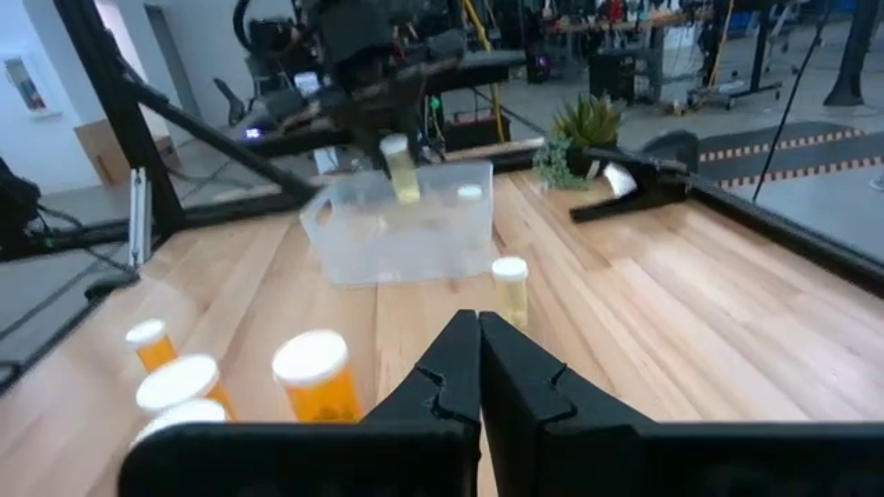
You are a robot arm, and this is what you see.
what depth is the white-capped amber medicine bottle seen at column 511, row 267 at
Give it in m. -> ~0.343 metres
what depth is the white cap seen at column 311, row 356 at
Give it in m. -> ~0.270 metres
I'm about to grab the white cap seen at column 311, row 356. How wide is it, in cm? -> ~4.4 centimetres
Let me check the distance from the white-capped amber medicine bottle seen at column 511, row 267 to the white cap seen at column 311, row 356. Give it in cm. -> ~16.0 centimetres
